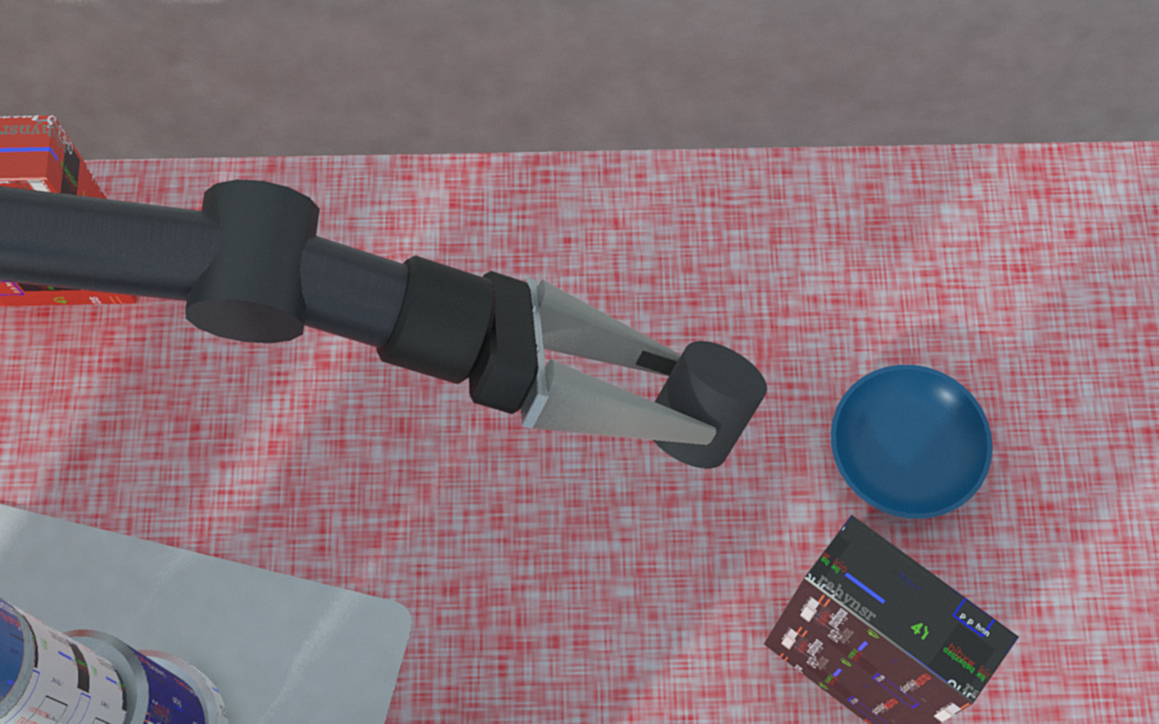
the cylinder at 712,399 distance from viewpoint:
78cm
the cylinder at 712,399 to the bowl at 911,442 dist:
18cm
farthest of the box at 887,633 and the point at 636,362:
The point at 636,362
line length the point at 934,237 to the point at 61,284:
52cm
